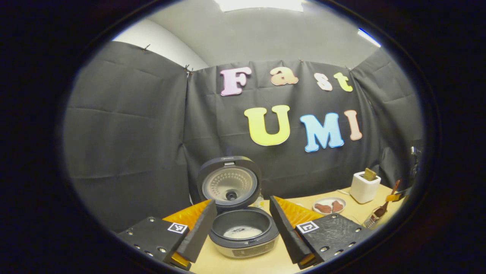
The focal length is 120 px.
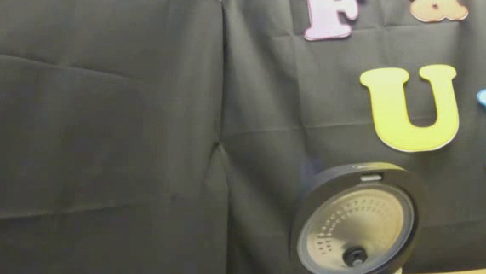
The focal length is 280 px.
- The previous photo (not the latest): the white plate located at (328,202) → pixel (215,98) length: 125.4 centimeters.
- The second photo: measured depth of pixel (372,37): 89.9 centimeters.
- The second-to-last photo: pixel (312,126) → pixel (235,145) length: 63.8 centimeters.
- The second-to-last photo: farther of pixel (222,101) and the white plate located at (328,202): Pixel (222,101).
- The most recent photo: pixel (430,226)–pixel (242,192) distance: 70.5 centimeters.
